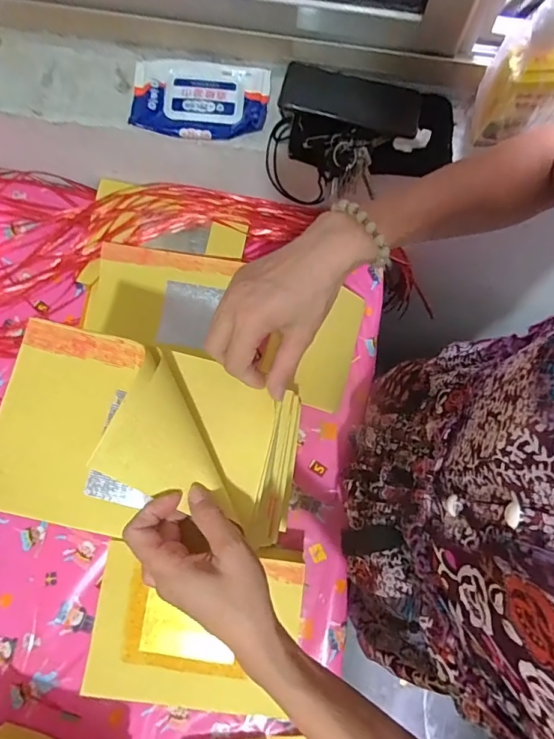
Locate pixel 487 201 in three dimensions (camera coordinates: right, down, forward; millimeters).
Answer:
(165, -132, 361)

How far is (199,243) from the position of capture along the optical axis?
0.688m

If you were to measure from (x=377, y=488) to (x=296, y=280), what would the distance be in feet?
0.735

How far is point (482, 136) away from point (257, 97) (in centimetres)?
28.3

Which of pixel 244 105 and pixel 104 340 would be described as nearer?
pixel 104 340

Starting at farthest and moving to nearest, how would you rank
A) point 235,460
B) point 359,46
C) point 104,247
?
point 104,247
point 359,46
point 235,460

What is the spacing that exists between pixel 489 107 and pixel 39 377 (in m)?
0.559

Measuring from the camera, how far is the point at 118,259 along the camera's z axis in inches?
26.10

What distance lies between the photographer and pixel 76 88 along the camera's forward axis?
0.606 meters

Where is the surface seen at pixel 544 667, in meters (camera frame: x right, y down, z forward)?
(0.118, 0.132, 0.203)

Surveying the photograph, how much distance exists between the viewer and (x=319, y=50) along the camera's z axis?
0.550 m

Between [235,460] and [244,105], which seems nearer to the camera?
[235,460]

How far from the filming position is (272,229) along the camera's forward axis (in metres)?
0.677

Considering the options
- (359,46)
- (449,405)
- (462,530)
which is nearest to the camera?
(462,530)

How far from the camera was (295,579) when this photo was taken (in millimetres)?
528

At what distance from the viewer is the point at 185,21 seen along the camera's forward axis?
1.788 ft

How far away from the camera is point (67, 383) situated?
40.0cm

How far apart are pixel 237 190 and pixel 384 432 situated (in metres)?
0.426

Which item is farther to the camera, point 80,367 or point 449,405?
point 80,367

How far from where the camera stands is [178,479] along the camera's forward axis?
0.358 meters

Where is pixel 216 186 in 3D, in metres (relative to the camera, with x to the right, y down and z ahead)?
(-0.090, -0.271, 0.681)

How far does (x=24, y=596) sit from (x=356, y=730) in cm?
47.0

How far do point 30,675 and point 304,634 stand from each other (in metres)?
0.337
